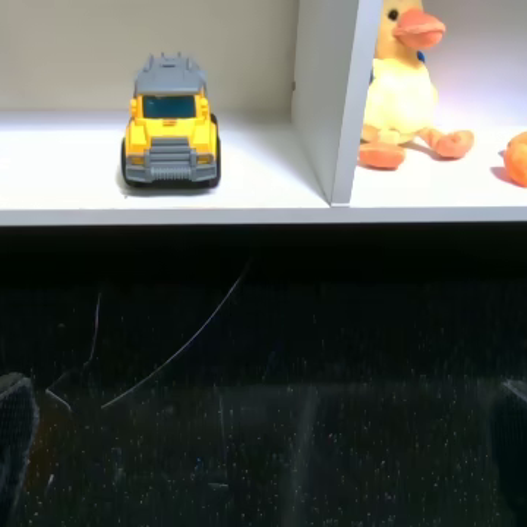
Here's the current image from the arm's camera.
Measuring horizontal pixel position from the image's left edge, is the yellow truck nearer to that edge than the standing duck?
=> yes
In a horizontally flipped copy of this photo, which side would the standing duck be on compared with the yellow truck, right or left?
=> left
